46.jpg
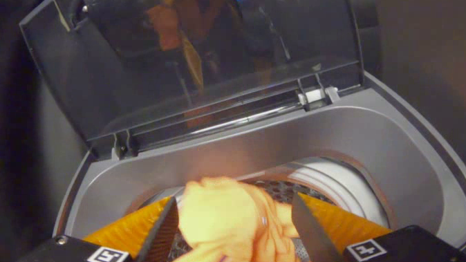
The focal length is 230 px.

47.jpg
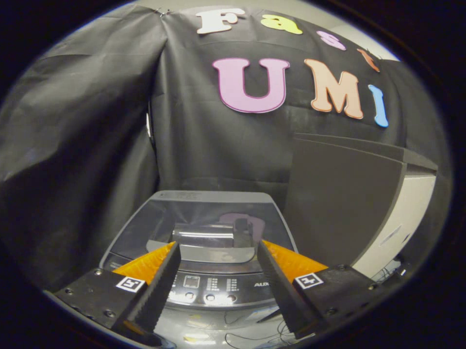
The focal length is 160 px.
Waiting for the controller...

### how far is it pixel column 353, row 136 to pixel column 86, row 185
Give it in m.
About 0.889 metres, straight-line.

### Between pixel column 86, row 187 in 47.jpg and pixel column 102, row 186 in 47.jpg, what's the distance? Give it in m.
About 0.068 metres.

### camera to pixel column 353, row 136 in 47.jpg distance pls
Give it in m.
Approximately 0.469 metres.

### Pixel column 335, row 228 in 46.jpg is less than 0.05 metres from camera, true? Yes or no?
no

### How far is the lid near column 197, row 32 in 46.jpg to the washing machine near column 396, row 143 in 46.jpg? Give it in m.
That's roughly 0.206 metres.

